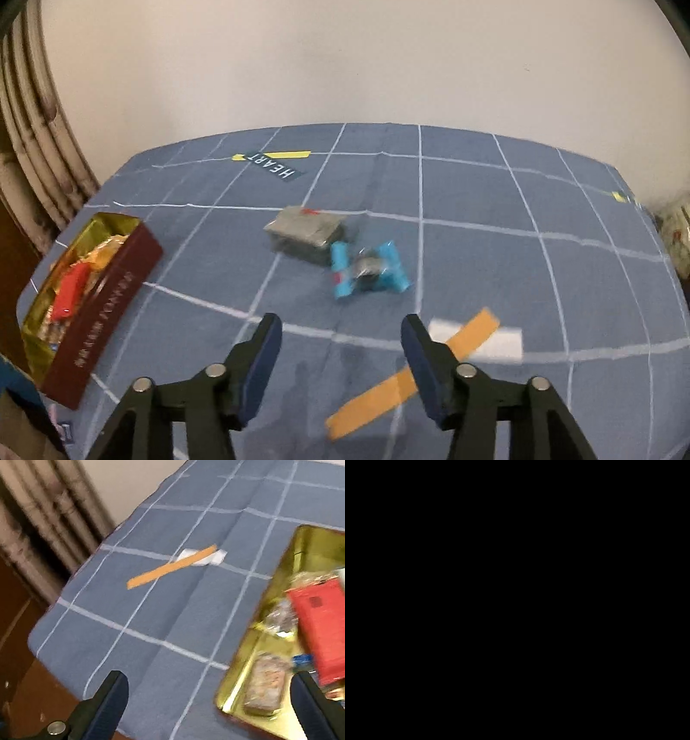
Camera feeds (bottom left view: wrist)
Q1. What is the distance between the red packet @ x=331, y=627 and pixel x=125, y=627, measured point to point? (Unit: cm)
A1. 24.0 cm

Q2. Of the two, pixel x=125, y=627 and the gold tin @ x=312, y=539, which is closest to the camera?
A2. the gold tin @ x=312, y=539

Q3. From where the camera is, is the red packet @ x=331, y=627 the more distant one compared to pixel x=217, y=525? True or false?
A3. false

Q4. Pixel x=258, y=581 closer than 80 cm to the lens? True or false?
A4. true

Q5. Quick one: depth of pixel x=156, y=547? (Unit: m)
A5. 0.410 m

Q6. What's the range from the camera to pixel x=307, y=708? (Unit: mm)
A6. 81 mm

